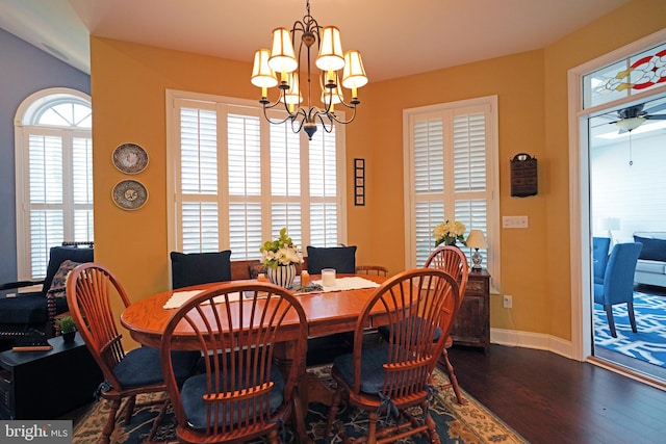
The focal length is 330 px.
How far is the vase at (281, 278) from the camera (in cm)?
212.9
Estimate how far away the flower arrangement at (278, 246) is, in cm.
213.5
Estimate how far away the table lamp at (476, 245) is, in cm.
315.6
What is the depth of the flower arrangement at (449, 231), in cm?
318.0
